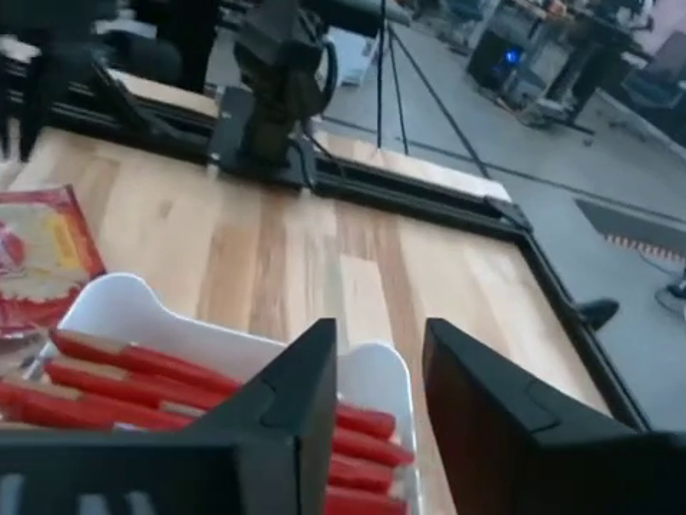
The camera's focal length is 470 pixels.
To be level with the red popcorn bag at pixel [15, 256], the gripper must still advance twenty-three centimetres.
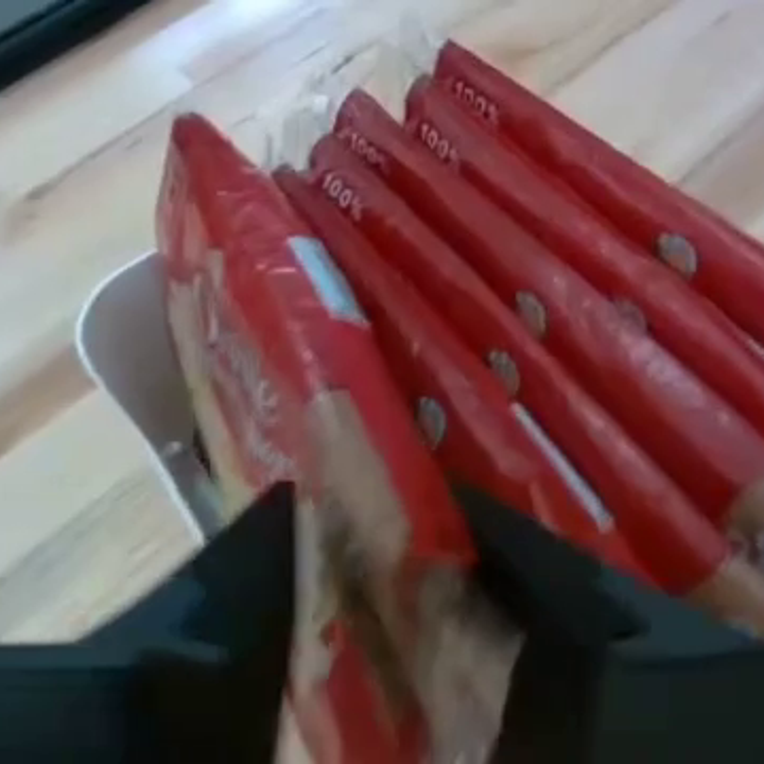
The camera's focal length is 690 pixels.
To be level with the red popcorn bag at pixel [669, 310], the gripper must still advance four centimetres.
